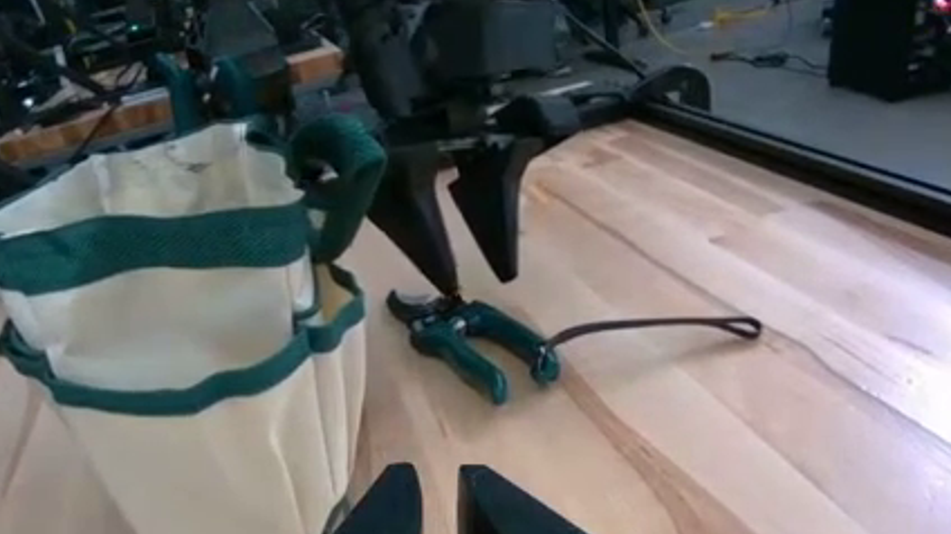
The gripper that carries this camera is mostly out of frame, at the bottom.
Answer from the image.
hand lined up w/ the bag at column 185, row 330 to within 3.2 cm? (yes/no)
no

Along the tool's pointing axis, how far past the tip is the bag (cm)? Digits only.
12.8

